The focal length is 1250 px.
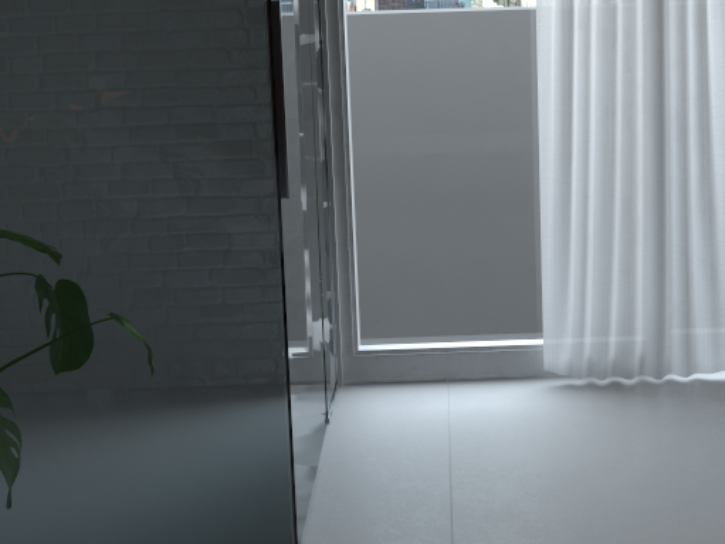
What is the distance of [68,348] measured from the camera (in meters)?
2.56

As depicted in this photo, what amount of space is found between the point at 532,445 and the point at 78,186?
1487 millimetres

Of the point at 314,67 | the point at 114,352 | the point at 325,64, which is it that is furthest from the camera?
the point at 325,64

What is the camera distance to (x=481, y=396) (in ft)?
13.0

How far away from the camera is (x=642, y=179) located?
3895mm

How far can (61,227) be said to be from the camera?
2.83 m

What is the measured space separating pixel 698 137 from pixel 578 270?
1.85 feet

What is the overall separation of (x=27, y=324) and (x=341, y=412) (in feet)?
4.11

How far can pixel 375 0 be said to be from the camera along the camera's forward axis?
12.8ft

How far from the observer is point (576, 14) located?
12.4ft

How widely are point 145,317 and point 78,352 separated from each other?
34 cm

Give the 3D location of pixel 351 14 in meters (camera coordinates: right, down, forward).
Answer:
(-0.04, -0.81, 3.91)

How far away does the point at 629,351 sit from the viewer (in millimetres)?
3969

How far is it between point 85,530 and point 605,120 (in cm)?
191

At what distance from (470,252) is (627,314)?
544mm

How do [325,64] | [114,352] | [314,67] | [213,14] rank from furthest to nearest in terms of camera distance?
[325,64] → [314,67] → [114,352] → [213,14]

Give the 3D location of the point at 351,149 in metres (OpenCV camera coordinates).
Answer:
(-0.04, -0.39, 4.02)

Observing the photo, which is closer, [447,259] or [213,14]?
[213,14]

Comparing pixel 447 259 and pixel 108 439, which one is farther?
pixel 447 259

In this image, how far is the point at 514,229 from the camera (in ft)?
13.3

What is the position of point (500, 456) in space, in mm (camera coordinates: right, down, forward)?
(380, 504, 3482)

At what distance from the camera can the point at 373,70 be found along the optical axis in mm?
3952

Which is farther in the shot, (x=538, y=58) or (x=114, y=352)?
(x=538, y=58)
